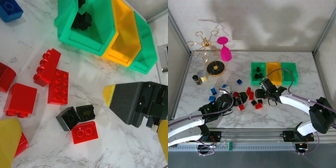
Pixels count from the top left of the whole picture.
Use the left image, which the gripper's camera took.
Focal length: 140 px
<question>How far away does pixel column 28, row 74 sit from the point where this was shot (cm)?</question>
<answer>Approximately 23.9 centimeters.</answer>
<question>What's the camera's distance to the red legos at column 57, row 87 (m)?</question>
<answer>Depth: 0.244 meters.</answer>
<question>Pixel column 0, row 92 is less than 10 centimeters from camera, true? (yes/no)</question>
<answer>No</answer>
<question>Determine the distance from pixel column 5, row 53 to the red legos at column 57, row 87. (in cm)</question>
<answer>I'd say 10.0 centimeters.</answer>
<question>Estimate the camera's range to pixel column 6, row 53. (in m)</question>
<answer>Approximately 0.224 meters.</answer>
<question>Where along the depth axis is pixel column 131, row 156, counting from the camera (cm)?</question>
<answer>The depth is 36.5 centimeters.</answer>
